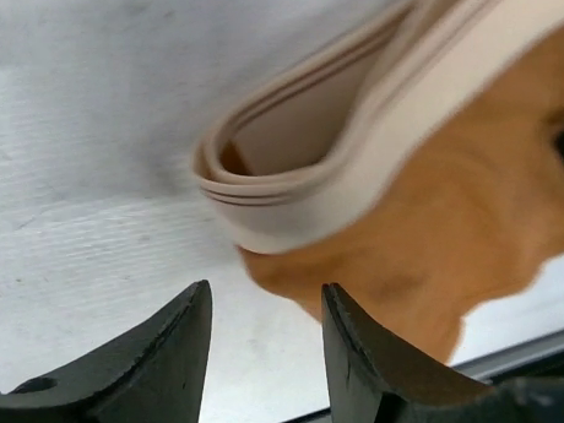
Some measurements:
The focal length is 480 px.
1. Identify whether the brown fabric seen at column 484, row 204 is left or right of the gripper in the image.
right
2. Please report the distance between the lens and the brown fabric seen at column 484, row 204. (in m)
0.219 m
